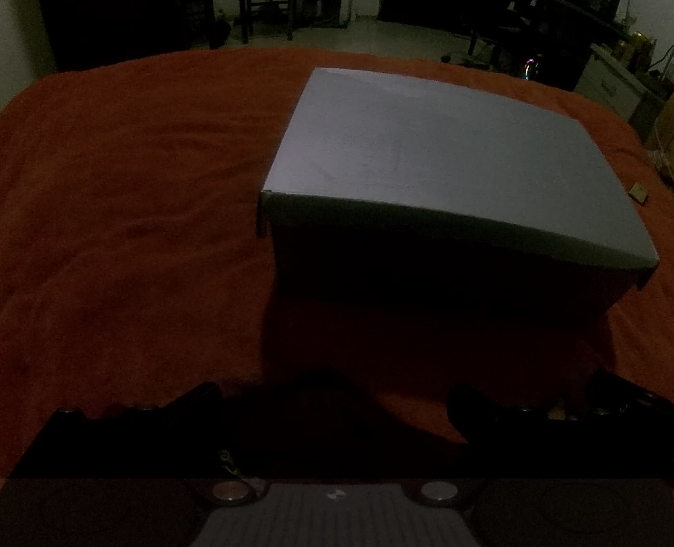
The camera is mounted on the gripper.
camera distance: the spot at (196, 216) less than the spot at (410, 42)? yes
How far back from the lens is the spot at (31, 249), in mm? 344
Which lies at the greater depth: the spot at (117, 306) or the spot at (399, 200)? spot at (117, 306)
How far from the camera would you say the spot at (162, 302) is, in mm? 314
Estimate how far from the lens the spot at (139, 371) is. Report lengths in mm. 273
